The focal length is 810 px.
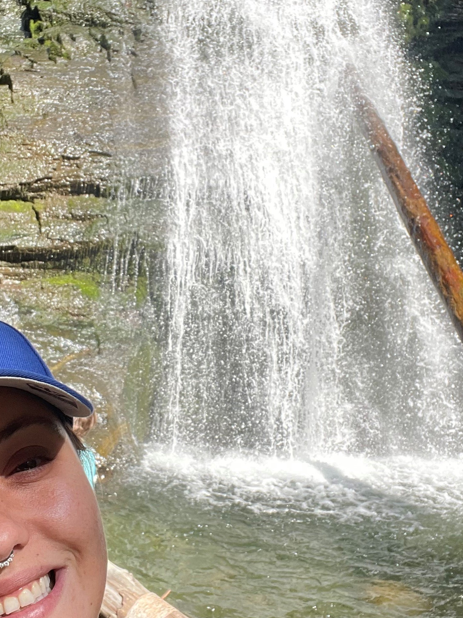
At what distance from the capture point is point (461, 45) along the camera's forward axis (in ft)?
36.3

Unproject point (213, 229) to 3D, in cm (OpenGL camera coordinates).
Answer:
(-19, 86, -882)

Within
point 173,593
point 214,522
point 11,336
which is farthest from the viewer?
point 214,522

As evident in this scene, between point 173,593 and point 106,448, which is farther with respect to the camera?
point 106,448

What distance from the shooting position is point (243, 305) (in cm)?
876

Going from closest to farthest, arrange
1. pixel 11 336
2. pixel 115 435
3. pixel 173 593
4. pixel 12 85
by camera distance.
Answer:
pixel 11 336
pixel 173 593
pixel 115 435
pixel 12 85

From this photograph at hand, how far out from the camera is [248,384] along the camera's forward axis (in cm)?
850

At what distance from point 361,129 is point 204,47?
2233 millimetres

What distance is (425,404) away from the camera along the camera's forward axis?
894 centimetres

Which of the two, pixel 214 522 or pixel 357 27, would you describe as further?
pixel 357 27

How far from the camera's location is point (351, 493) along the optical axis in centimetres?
679

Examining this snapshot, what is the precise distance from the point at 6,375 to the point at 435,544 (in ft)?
16.8

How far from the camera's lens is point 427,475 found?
7580 mm

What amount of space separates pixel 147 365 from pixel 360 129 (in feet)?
13.5

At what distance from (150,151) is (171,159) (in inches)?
9.7

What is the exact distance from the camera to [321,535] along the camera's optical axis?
5738mm

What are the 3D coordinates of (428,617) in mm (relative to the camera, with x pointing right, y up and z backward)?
(1068, -1675, -4486)

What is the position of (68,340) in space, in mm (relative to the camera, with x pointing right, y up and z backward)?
(-1554, -298, -7669)

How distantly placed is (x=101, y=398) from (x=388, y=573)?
2.99 m

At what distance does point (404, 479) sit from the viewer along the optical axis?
736 cm

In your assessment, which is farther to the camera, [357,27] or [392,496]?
[357,27]

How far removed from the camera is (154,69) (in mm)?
9747

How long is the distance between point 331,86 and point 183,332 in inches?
154
